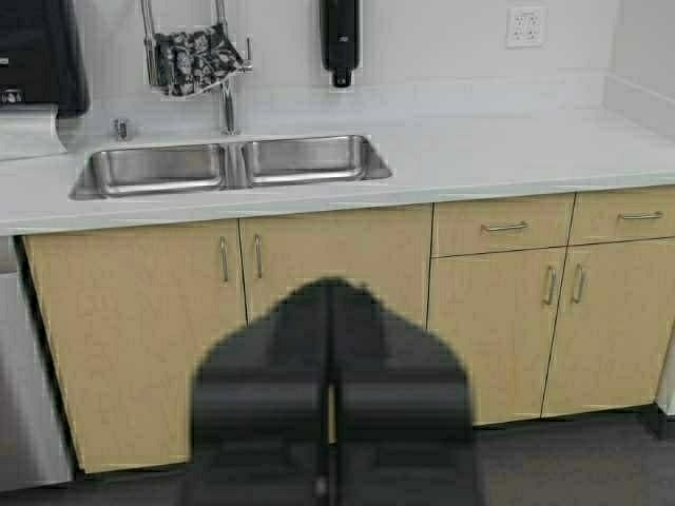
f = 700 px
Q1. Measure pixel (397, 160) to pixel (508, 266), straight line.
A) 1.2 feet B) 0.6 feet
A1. A) 1.2 feet

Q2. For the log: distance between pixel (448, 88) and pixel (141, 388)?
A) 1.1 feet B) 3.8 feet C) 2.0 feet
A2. B) 3.8 feet

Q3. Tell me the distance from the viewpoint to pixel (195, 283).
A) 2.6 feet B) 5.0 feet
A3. B) 5.0 feet

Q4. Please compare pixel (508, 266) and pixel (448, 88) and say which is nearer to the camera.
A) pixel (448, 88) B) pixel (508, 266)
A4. B) pixel (508, 266)

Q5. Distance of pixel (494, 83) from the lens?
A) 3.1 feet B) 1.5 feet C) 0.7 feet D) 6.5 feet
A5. D) 6.5 feet

